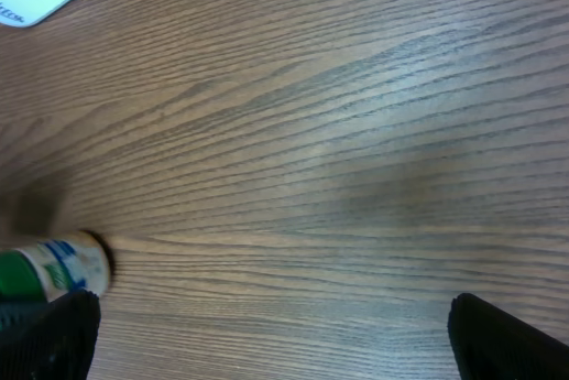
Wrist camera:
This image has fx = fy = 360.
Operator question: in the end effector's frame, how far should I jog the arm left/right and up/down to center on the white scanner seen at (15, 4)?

Move the gripper 221 millimetres left and 82 millimetres up.

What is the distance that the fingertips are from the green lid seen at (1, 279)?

Around 254 millimetres, I'd say.

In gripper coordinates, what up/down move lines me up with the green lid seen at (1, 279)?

The up/down move of the end effector in its own frame that lines it up with the green lid seen at (1, 279) is 97 millimetres down.

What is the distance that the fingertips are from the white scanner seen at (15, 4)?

Around 346 millimetres, I'd say.

